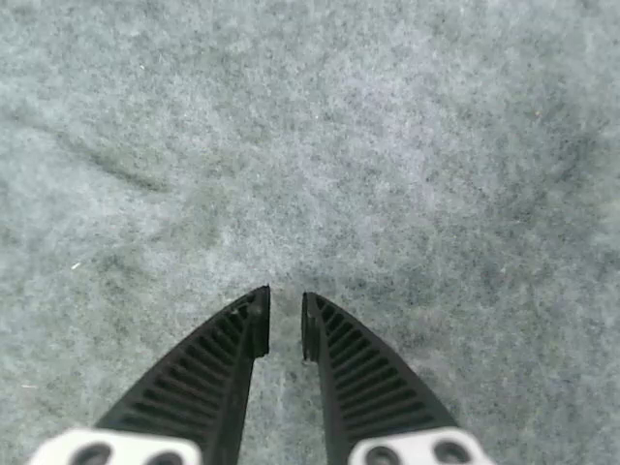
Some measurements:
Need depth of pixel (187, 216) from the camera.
Maybe 141 millimeters.

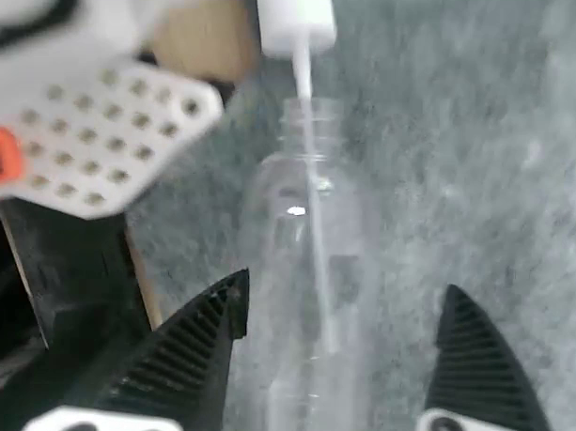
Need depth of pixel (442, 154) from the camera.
Maybe 147 millimeters.

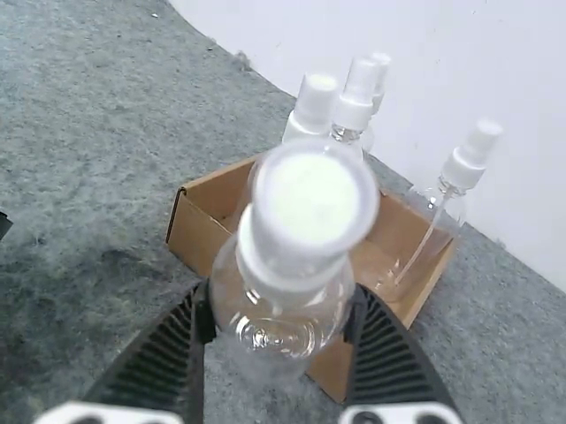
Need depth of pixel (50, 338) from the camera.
Maybe 198 millimeters.

